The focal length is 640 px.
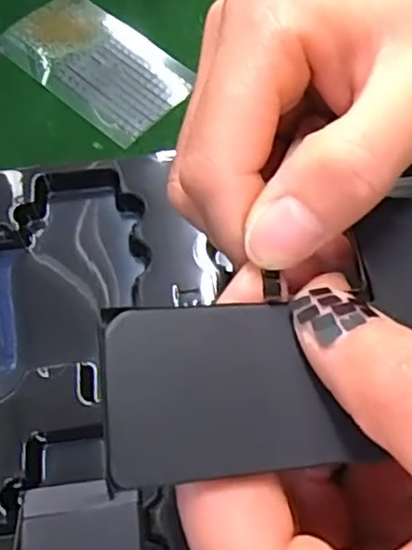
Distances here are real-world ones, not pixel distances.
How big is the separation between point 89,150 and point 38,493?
6.44 inches

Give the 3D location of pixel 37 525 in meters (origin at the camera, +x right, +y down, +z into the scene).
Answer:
(-0.053, 0.078, 0.220)

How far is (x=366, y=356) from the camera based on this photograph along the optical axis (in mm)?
118

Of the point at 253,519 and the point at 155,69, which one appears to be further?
the point at 155,69

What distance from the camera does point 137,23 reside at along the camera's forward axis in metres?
0.35

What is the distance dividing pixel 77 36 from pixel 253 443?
281mm

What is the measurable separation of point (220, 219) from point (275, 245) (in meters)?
0.01

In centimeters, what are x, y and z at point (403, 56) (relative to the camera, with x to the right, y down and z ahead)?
(4.6, -5.1, 14.0)

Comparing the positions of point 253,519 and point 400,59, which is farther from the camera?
point 400,59

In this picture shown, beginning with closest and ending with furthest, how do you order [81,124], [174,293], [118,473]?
[118,473]
[174,293]
[81,124]

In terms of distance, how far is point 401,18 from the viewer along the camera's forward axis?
14.2cm

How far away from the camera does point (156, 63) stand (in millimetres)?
334

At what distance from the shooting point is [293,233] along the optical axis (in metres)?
0.14

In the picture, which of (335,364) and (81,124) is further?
(81,124)

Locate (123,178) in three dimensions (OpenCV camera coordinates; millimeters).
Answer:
(-34, -40, 260)

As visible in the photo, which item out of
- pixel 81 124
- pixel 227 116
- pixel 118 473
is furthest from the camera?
pixel 81 124

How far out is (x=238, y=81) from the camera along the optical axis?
0.14 meters

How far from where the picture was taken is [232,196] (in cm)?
14.2

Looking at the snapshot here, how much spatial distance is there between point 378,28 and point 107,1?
0.26 m

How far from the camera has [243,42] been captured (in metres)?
0.14

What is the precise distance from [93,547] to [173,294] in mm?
84

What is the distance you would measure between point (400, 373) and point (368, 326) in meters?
0.01

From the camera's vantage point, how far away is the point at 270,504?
0.12m
